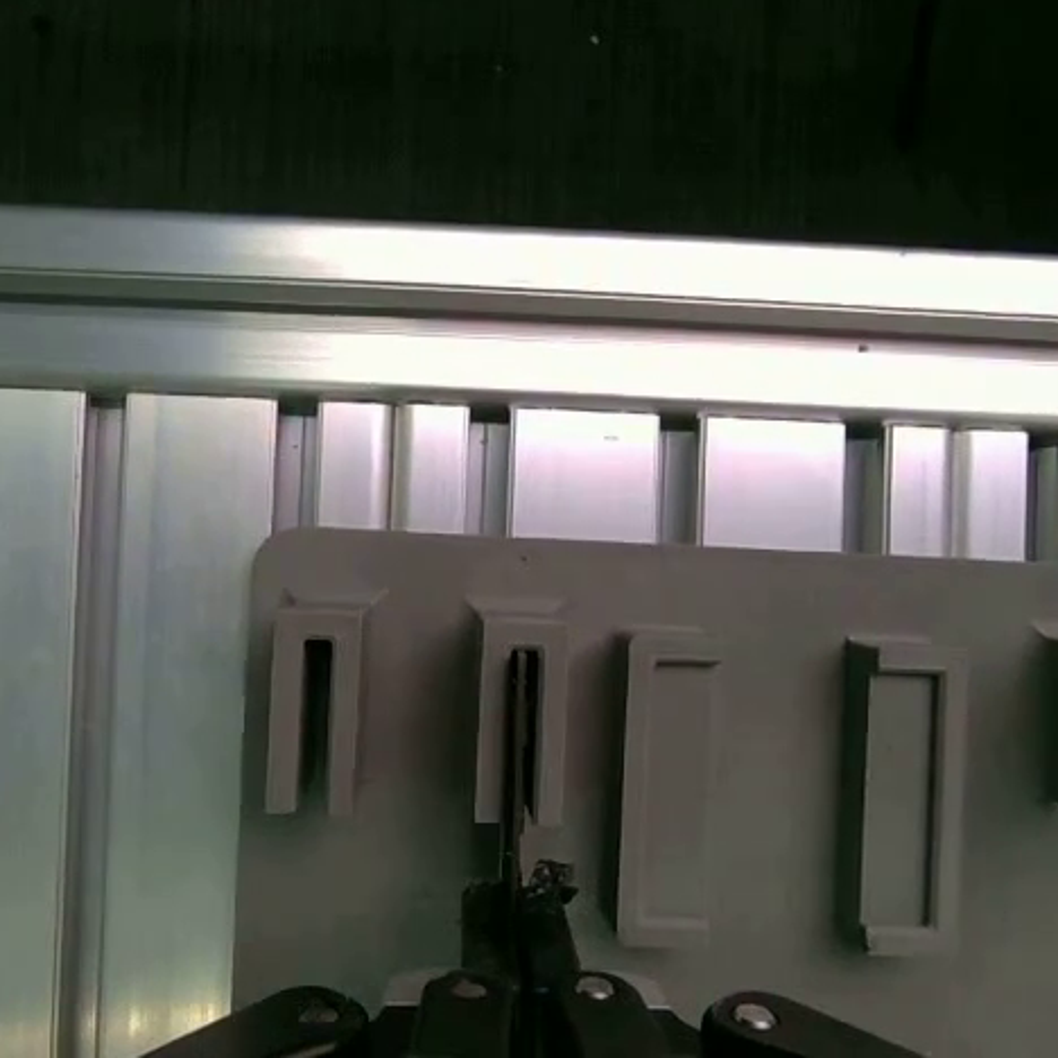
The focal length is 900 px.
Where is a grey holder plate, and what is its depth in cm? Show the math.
Pixel: (796, 747)
Opposite edges: (699, 1010), (722, 550)
Apparent span = sqrt((722 - 699)**2 + (1010 - 550)**2) = 461 px
True span ~ 9.3 cm
Depth = focal length * true span / apparent span = 900 * 9.3 / 461 = 18.2 cm
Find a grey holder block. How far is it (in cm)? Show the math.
Pixel: (903, 683)
Opposite edges: (899, 955), (908, 641)
Apparent span = sqrt((908 - 899)**2 + (955 - 641)**2) = 314 px
True span ~ 5.9 cm
Depth = focal length * true span / apparent span = 900 * 5.9 / 314 = 16.9 cm
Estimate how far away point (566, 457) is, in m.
0.184
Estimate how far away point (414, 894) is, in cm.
17.7
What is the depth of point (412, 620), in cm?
17.7
